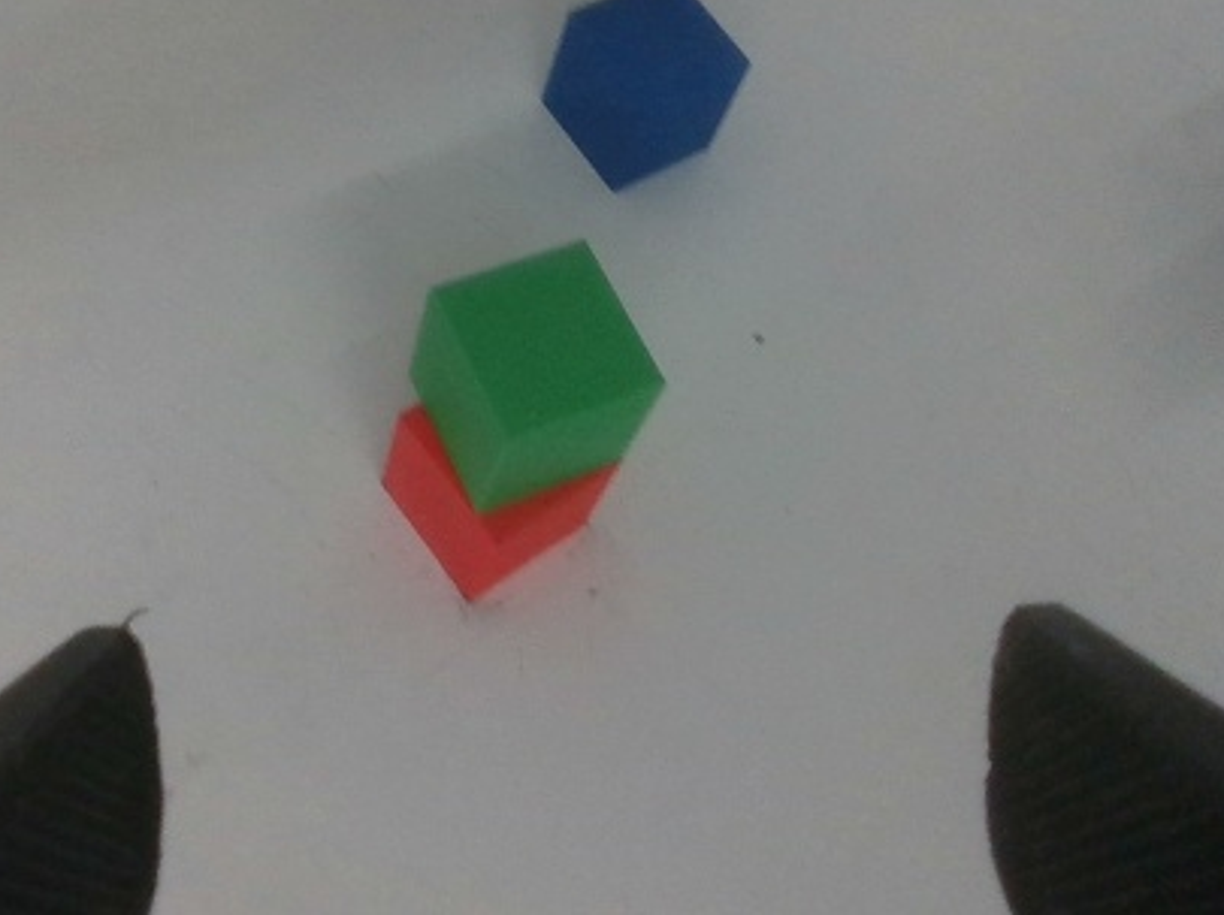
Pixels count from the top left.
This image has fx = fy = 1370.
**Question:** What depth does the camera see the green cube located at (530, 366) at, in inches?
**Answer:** The depth is 14.6 in.

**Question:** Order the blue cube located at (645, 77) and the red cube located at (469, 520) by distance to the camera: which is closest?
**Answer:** I'd say the red cube.

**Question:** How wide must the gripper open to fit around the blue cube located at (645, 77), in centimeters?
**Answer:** It's about 7.5 cm across.

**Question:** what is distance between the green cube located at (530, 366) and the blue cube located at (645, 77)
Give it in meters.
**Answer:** ~0.183 m

